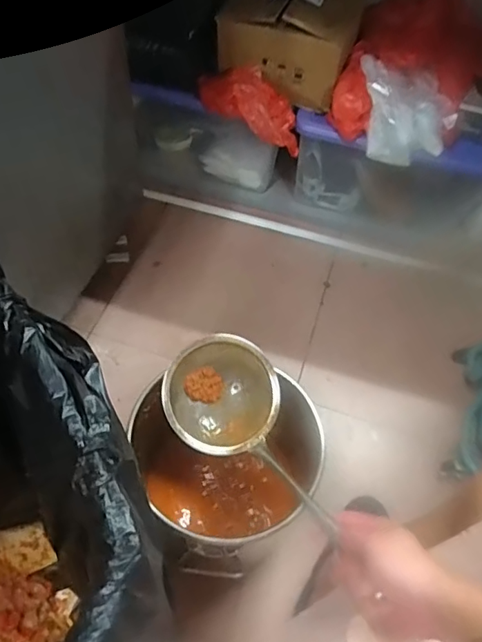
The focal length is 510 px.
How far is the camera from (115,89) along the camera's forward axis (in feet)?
3.317

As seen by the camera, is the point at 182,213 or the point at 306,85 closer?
the point at 306,85

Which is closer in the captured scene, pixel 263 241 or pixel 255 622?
pixel 255 622

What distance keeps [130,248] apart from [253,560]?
0.806m

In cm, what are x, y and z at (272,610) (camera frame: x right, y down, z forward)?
(5.2, 47.5, 83.6)

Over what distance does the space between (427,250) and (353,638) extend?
1.112 meters

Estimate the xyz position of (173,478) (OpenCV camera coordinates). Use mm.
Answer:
(-111, 261, 844)

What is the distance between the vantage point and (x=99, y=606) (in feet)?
1.144

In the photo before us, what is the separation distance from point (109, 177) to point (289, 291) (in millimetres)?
537

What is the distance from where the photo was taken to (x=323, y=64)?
1140 mm

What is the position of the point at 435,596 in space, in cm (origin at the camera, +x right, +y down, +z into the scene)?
(16.2, 22.9, 42.5)

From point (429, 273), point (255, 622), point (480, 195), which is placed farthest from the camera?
point (429, 273)

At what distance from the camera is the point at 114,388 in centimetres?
110.5

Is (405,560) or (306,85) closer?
(405,560)

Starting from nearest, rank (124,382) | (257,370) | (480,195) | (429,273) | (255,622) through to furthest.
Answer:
1. (257,370)
2. (255,622)
3. (124,382)
4. (480,195)
5. (429,273)

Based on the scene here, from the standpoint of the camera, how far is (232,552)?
0.668 m

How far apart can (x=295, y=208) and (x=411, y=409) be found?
0.641 m

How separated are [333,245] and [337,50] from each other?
0.465m

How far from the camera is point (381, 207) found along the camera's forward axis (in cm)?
137.6

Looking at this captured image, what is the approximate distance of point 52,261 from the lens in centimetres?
100.5

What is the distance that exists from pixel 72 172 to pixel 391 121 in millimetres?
719

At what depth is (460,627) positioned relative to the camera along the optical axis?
409mm

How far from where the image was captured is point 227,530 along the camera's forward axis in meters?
0.825
